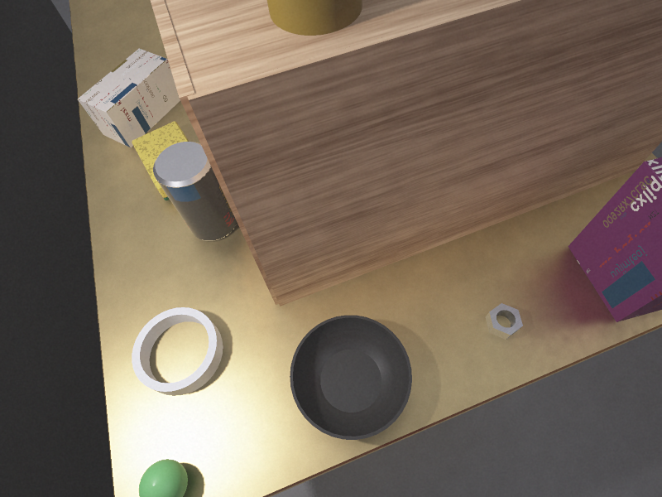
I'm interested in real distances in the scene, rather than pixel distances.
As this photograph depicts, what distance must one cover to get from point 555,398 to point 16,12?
5.387 feet

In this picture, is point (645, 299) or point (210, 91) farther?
point (645, 299)

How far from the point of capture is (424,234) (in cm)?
47.6

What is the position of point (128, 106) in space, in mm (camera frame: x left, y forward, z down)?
(298, 600, -209)

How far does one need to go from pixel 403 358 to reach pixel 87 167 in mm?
541

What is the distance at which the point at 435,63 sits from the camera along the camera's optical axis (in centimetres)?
27.0

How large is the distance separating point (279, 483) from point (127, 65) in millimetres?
614

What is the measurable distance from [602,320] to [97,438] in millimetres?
778

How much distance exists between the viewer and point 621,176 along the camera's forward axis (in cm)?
55.6

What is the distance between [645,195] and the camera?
381mm

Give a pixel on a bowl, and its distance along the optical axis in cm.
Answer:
(351, 377), 44.1 cm

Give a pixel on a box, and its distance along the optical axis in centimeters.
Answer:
(131,97), 59.9 centimeters

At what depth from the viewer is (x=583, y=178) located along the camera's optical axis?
51.6 centimetres

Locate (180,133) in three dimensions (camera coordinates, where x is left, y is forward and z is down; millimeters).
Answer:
(222, 602, -169)

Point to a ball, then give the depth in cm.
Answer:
(164, 480), 37.0 cm

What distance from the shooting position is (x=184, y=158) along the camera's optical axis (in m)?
0.45

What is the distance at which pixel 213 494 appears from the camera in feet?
1.30

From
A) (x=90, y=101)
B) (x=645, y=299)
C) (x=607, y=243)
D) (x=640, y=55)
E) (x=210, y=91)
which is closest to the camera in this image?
(x=210, y=91)

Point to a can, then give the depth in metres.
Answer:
(194, 190), 0.450 metres

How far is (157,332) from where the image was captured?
18.68 inches
